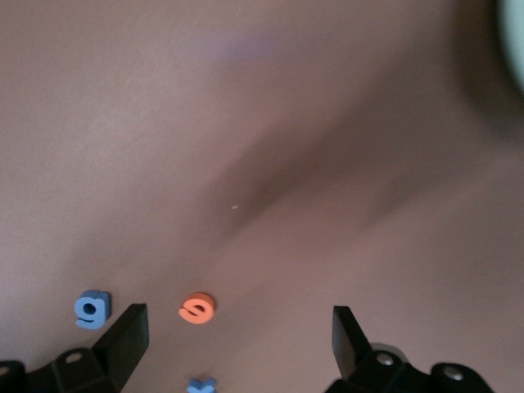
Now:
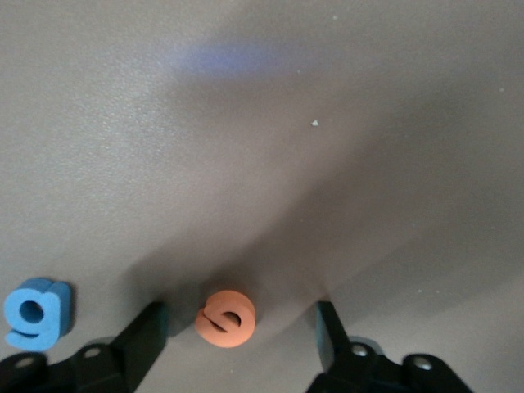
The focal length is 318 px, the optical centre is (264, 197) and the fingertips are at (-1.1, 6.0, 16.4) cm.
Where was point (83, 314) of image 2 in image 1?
[116, 309]
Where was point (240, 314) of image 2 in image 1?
[204, 306]
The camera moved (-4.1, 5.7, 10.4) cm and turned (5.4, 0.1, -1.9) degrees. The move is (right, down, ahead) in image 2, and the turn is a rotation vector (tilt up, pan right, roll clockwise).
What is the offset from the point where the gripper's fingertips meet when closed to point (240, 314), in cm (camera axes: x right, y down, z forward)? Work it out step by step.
Match in image 1: (204, 306)
Lens distortion: small
With the camera's turn undone = (204, 306) rotated by (-5.4, -0.1, 1.9) degrees = (197, 339)
Shift in x = 197 - 240 = -43 px
Pixels from centre = 197 - 264 = -67 px
Depth = (focal length * move right - pixels from centre * move ahead) / shift = (318 * (-4.1) - (-67) * 10.4) / (-43) = (-1303.8 - (-696.8)) / (-43) = -607 / (-43) = 14.1 cm
Right of the camera = (x - centre x) * depth / focal length = (240 - 264) * 14.1 / 318 = -1.1 cm
Down from the camera = (y - centre y) * depth / focal length = (314 - 197) * 14.1 / 318 = 5.2 cm
From the fingertips = (right, down, depth) - fingertips = (-1.1, 5.2, 14.1) - (-1.1, 6.0, 16.4) = (0.0, -0.8, -2.3) cm
Would the fingertips close on that exact spot? maybe
